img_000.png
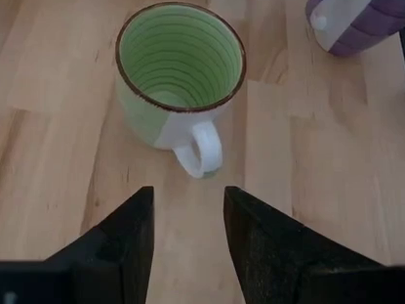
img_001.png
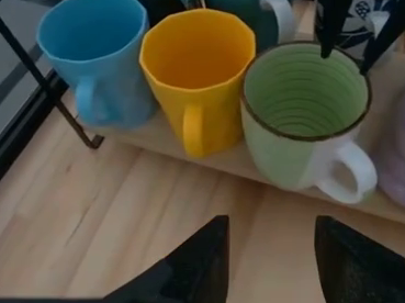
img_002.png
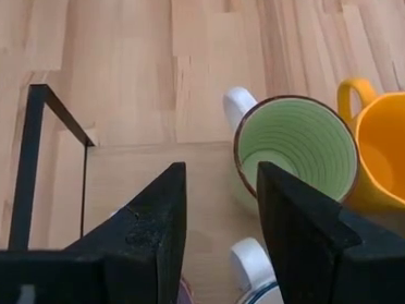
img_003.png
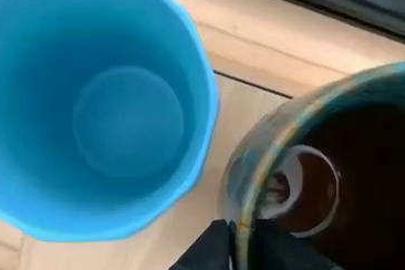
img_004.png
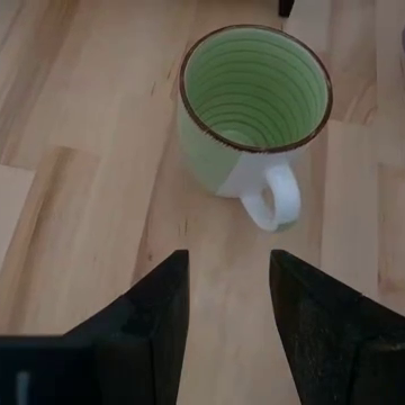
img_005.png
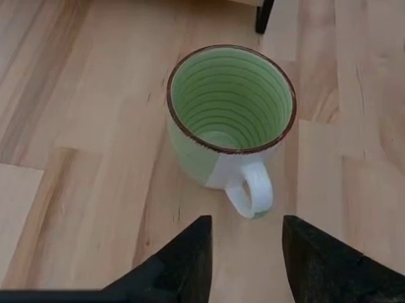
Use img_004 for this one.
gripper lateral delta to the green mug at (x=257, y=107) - Right by 2.9 centimeters.
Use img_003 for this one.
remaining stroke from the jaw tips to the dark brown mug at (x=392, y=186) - 6.3 centimeters.
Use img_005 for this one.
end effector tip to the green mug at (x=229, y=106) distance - 17.6 centimeters.
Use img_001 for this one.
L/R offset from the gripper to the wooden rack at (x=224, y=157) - Left by 3.1 centimeters.
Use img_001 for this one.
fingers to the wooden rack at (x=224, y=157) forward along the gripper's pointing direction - 22.3 centimeters.
